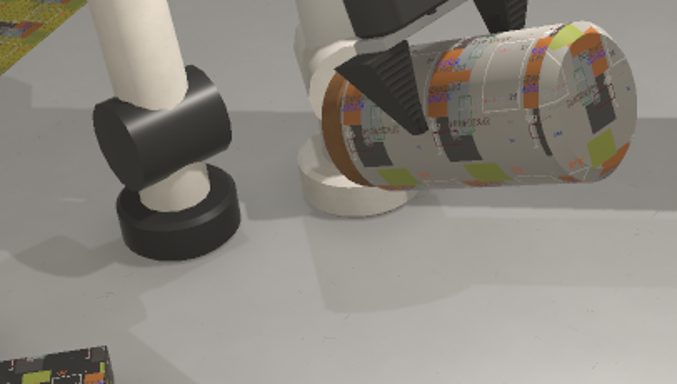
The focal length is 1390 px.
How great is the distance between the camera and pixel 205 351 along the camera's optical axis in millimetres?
961

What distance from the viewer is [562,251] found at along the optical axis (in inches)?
39.87

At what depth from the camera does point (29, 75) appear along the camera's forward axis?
4.329 ft

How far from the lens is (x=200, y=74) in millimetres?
1025

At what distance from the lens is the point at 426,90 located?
0.676 metres

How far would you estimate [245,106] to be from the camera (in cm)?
123.2

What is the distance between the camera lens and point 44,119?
1248 millimetres

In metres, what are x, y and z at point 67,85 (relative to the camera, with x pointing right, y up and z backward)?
(-0.251, 0.098, -1.296)

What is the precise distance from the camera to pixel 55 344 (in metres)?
0.984

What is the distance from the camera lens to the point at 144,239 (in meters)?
1.041
